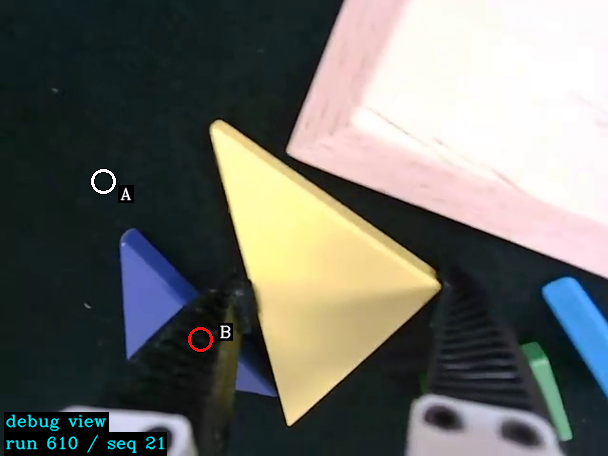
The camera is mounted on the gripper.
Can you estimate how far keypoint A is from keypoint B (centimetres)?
about 4.6 centimeters
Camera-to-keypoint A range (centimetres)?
about 10.8 centimeters
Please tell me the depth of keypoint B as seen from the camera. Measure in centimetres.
about 9.8 centimeters
